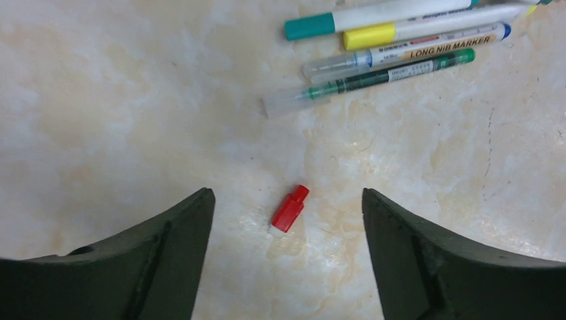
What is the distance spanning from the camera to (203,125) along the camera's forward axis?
7.94 inches

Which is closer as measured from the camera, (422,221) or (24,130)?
(422,221)

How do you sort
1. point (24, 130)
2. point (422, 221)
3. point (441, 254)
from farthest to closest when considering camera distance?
point (24, 130)
point (422, 221)
point (441, 254)

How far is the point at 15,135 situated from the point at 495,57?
1.089ft

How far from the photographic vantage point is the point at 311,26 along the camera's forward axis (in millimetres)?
179

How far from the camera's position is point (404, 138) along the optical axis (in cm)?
20.6

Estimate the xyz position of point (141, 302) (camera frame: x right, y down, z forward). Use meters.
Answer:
(-0.037, 0.037, 0.076)

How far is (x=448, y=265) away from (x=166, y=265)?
0.079 m

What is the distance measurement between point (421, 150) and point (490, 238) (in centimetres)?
9.2

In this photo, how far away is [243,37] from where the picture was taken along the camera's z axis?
0.628 feet

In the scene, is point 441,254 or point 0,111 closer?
point 441,254

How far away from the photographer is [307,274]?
224mm

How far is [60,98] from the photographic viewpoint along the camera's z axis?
0.197 m

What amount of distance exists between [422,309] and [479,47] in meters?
0.189

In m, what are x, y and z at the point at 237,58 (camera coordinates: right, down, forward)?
(-0.030, -0.067, 0.194)

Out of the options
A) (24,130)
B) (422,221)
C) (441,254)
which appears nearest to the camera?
(441,254)

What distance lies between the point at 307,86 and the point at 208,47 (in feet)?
0.228

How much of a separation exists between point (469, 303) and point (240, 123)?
0.546ft

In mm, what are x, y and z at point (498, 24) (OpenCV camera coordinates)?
(138, -87, 183)

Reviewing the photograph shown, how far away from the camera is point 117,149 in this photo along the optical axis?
0.204 meters

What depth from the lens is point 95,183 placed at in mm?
208

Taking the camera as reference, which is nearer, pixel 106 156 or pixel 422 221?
pixel 422 221

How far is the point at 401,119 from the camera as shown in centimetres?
20.3
